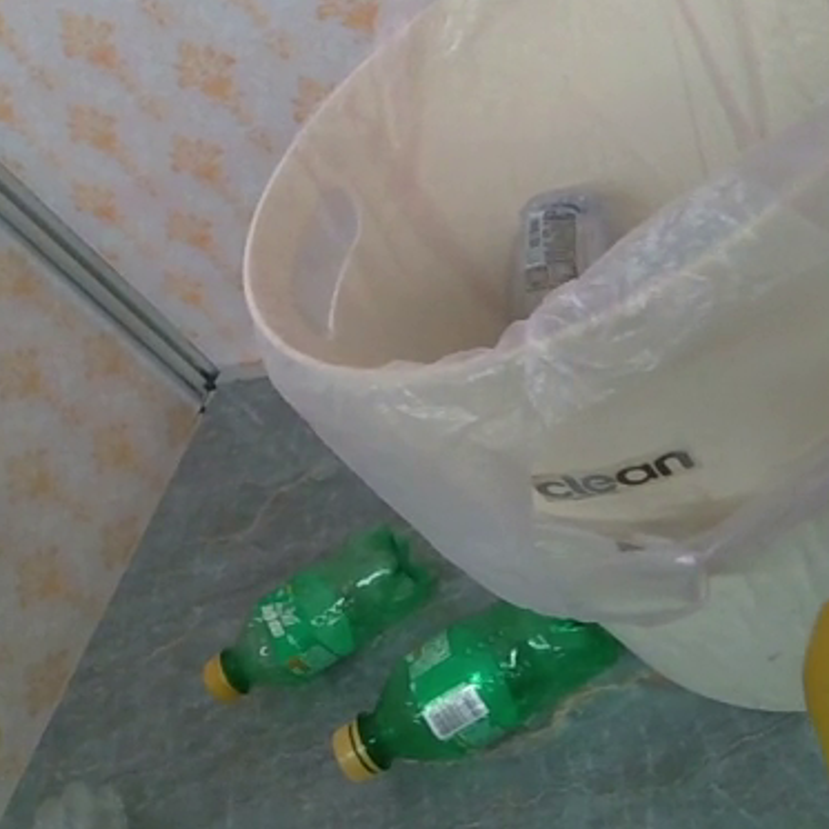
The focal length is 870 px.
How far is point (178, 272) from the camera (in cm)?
84.8
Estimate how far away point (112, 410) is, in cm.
88.5
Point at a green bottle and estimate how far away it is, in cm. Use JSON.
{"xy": [505, 663], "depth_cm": 45.1}
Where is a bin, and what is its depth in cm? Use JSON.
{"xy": [743, 427], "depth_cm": 23.8}
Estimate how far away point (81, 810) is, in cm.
61.0
